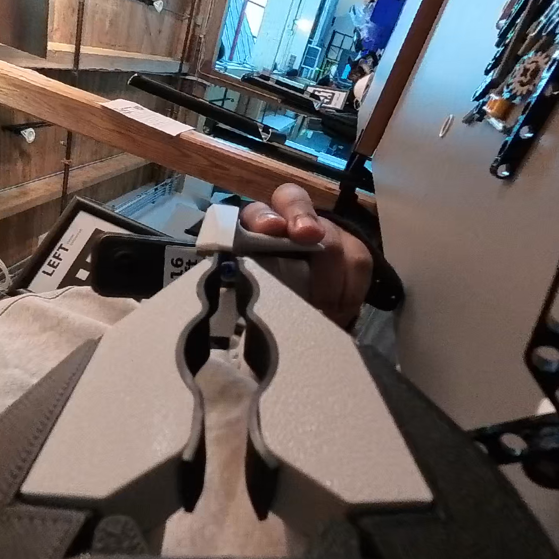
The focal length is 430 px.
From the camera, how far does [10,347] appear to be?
11.89 inches

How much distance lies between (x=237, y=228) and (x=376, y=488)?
0.434ft

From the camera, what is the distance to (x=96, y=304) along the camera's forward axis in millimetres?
379

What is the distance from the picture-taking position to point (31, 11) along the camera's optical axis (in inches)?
85.28

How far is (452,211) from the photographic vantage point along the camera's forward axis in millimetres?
256

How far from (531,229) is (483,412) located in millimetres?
67

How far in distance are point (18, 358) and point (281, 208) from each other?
0.224 m

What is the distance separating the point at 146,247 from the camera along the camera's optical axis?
29.0 cm

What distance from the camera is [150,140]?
203.3cm

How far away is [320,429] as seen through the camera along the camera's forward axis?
7.5 cm

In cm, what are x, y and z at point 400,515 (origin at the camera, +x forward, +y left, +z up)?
(6.4, -1.7, -3.4)

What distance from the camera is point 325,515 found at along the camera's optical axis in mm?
66

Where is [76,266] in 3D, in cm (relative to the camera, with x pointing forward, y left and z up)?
(78.0, 39.3, 2.5)

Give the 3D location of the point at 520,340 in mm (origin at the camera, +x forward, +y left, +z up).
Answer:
(140, -72, -19)

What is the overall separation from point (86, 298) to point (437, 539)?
1.248 feet

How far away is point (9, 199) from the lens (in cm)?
342.5
